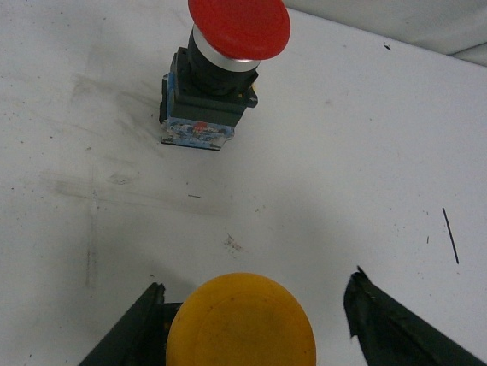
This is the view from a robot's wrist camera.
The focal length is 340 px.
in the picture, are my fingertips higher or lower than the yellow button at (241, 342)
In the picture, the fingertips appear higher than the yellow button at (241, 342).
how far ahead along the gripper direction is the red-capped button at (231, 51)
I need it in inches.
Something like 2.0 in.
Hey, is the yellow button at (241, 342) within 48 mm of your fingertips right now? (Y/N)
Y
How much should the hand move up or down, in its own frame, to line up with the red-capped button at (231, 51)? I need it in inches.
It's 2.3 in up.
